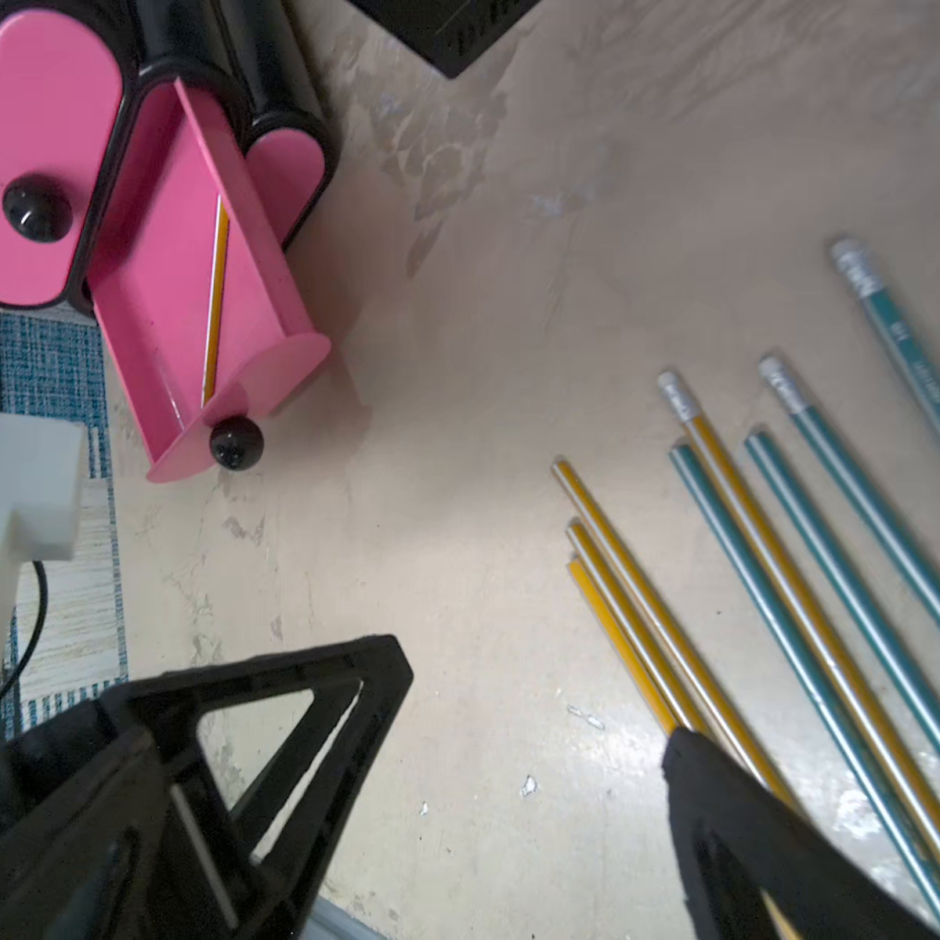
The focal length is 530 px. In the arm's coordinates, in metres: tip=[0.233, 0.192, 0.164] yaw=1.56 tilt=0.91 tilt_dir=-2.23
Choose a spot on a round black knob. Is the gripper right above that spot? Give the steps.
Round black knob: pixel (36, 207)
Going straight down, the gripper lands at: (699, 620)
Gap right in the image ≈ -0.262 m
Gap up in the image ≈ 0.181 m
Image right, in the arm's axes = (cos(yaw), sin(yaw)) = (cos(1.56), sin(1.56)) = (0.011, 1.000)
Image up, in the arm's axes = (-sin(yaw), cos(yaw)) = (-1.000, 0.011)
Move = gap right × image right + gap up × image up = -0.262 × (0.011, 1.000) + 0.181 × (-1.000, 0.011) = (-0.184, -0.260) m
Target = tip + move = (0.233, 0.192) + (-0.184, -0.260) = (0.049, -0.068) m
Distance to move = √((-0.184)² + (-0.260)²) = 0.319 m
Lined up (within 0.02 m)? 0.319 ≥ 0.02, so no
